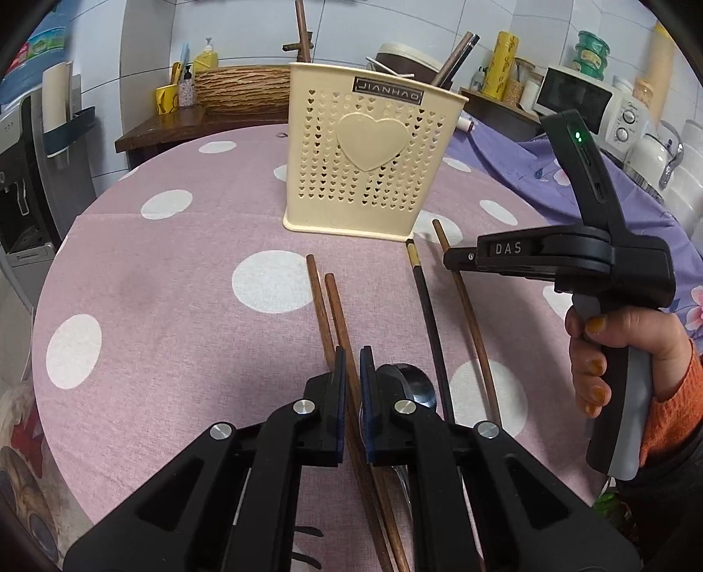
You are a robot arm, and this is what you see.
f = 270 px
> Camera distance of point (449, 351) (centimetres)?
18.7 centimetres
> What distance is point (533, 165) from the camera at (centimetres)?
64.2 centimetres
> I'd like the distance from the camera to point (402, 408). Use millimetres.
78 millimetres
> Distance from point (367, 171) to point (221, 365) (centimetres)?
18.5 centimetres
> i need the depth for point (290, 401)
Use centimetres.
14.4 centimetres
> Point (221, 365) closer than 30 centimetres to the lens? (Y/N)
Y
